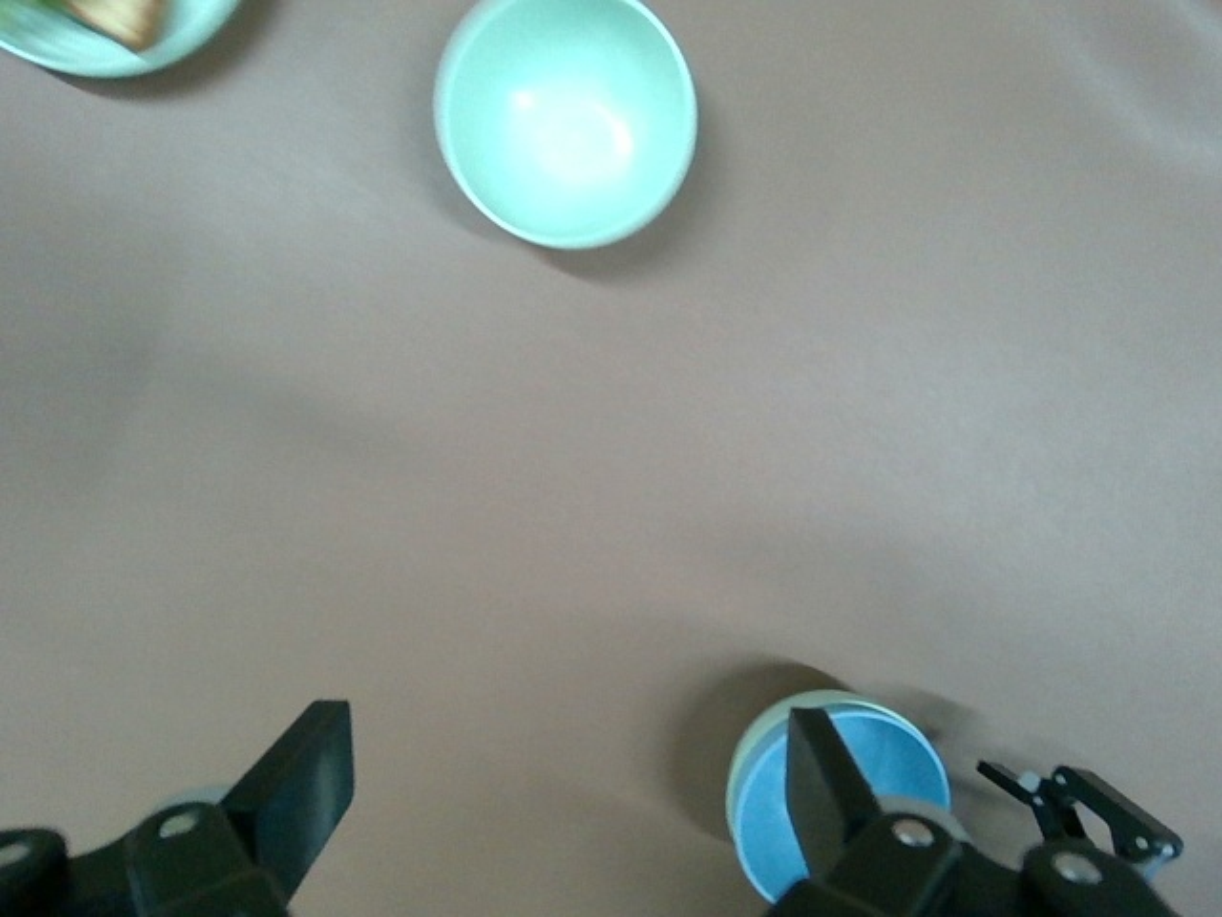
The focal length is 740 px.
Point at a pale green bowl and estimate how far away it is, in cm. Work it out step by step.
Position in the image: (566, 96)
Endpoints: (436, 124), (695, 124)
Size in pixels = 695 - 436 = 259 px
True size: about 13.6 cm
Distance from the camera = focal length * true size / size in pixels = 740 * 13.6 / 259 = 38.9 cm
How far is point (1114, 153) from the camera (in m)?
0.44
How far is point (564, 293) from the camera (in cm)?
45.5
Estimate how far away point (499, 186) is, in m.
0.42
